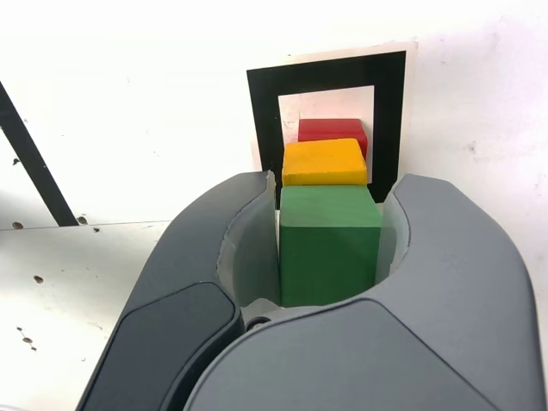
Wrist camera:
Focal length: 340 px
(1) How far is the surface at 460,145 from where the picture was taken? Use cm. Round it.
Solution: 23 centimeters
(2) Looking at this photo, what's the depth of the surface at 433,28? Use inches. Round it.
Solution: 8 inches
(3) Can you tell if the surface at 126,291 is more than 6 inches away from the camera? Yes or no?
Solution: Yes
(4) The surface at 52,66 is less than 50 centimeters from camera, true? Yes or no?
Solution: Yes
